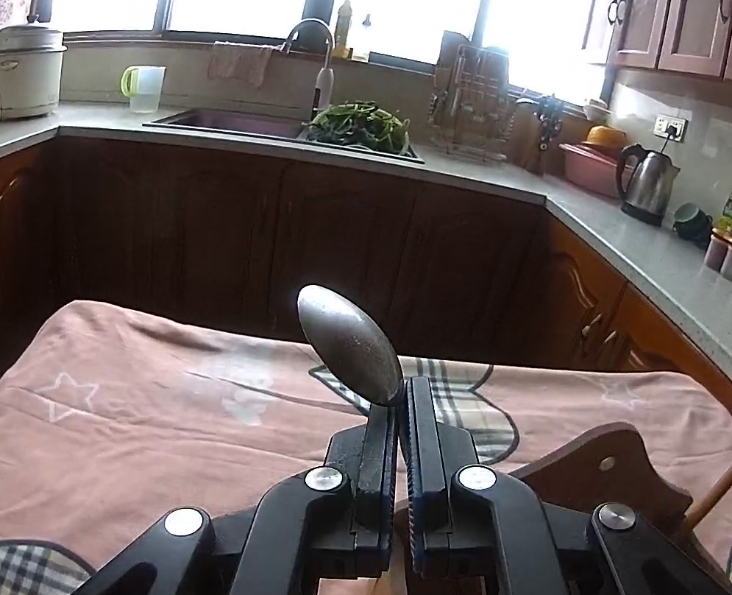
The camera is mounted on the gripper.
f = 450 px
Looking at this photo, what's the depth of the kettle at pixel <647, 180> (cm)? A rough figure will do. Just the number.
116
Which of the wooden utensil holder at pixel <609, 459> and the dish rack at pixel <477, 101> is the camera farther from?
dish rack
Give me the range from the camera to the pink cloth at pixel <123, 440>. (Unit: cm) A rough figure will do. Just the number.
30
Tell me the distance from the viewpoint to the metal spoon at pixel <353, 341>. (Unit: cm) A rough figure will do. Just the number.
11
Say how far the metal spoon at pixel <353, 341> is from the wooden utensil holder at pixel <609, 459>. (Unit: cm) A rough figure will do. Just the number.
10
